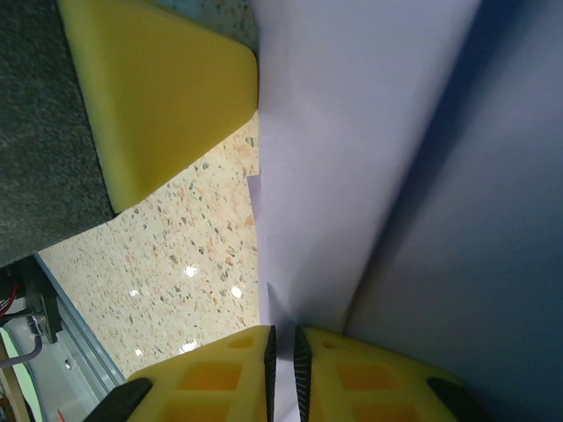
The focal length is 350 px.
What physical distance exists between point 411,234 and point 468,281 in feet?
0.040

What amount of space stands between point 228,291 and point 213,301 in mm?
12

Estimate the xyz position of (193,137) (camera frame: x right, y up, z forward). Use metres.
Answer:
(-0.016, 0.014, 0.063)

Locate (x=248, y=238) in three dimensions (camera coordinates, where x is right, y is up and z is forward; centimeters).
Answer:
(-1.0, -0.7, 9.8)

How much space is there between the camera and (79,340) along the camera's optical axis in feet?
0.926

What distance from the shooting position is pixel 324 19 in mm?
63

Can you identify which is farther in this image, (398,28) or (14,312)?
(14,312)

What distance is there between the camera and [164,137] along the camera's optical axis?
0.184 feet

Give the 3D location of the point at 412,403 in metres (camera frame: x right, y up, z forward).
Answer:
(0.021, -0.031, 0.056)

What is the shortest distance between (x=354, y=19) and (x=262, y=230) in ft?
0.175

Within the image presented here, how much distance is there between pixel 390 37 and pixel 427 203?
28 mm

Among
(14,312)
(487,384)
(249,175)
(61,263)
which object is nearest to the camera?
(487,384)

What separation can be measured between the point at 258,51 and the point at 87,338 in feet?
0.888

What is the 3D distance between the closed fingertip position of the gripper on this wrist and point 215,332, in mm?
43

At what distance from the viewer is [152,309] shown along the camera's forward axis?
16.0 centimetres

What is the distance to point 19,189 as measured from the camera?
0.147 feet

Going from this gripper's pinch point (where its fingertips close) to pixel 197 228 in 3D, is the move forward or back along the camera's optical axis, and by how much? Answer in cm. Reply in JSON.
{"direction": "forward", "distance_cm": 2.2}

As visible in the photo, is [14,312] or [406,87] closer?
[406,87]

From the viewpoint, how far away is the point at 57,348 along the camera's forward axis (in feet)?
1.134

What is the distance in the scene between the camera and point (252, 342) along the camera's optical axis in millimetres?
78

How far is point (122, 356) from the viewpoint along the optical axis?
21.2cm

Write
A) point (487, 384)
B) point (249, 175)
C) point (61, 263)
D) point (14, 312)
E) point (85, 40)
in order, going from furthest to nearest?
point (14, 312), point (61, 263), point (249, 175), point (487, 384), point (85, 40)

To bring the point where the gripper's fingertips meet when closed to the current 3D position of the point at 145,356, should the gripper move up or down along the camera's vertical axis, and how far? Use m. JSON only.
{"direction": "down", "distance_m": 0.042}

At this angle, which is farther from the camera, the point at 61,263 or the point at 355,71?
the point at 61,263

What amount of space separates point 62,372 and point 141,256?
309mm

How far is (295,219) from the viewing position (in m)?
0.082

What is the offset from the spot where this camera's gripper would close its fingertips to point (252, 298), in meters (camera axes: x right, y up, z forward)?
(-0.010, 0.009, 0.012)
